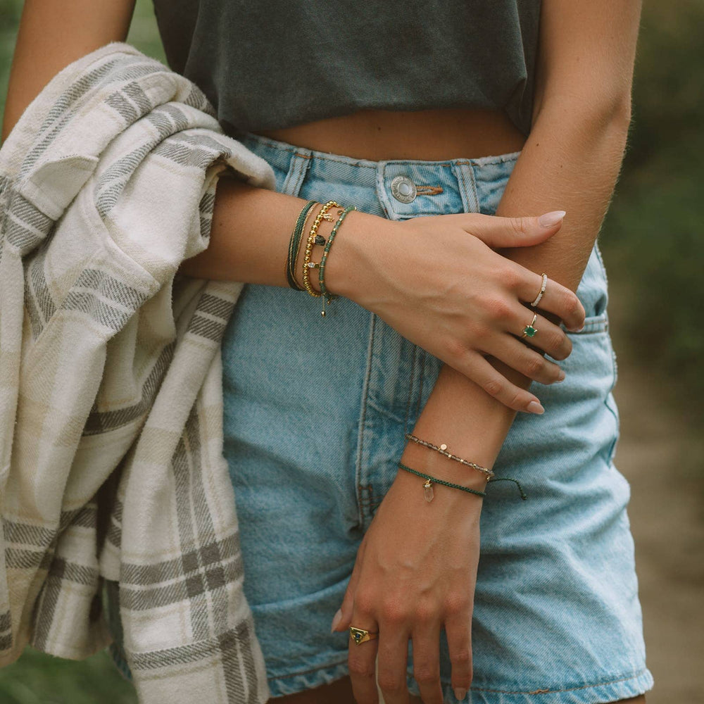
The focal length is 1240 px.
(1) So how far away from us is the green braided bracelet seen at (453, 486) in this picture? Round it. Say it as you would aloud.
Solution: Seventy-seven centimetres.
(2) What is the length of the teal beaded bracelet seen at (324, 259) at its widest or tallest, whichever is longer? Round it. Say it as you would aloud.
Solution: Seven centimetres.
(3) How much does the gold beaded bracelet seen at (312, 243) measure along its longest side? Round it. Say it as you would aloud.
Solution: Six centimetres.
